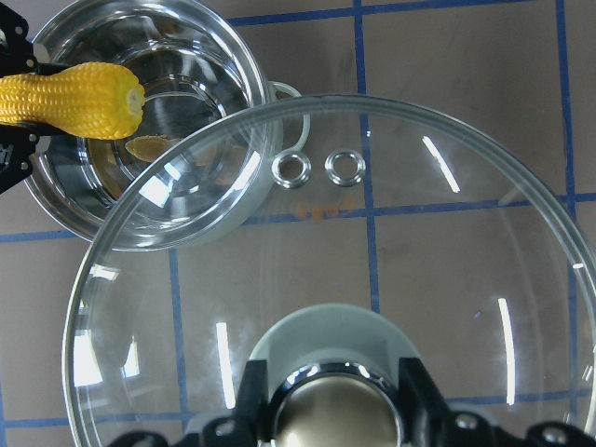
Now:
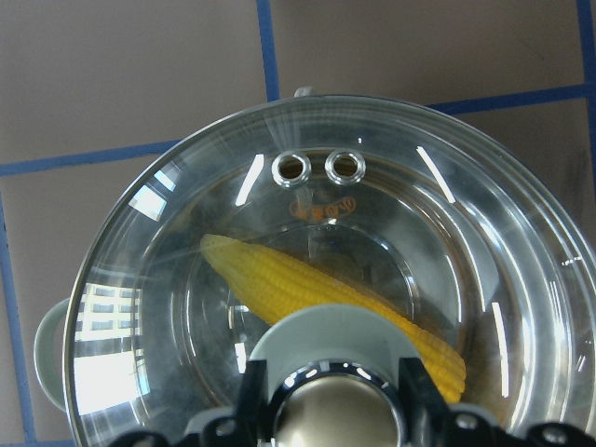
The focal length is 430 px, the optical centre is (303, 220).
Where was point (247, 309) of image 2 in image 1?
hidden
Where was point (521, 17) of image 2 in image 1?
out of view
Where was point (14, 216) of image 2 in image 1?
out of view
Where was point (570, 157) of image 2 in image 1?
[341, 53]
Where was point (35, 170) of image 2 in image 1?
out of view
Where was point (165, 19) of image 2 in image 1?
out of view
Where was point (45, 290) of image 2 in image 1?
out of view
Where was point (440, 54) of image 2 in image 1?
out of view
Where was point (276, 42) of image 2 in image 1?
out of view
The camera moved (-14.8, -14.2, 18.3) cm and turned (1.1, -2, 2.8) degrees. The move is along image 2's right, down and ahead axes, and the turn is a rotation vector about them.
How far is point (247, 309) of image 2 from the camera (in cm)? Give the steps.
Match in image 1: hidden, so can't triangulate
Depth by eye ≈ 28.0 cm
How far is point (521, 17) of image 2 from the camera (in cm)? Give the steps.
Match in image 1: out of view, so can't triangulate
Depth by eye ≈ 32.2 cm
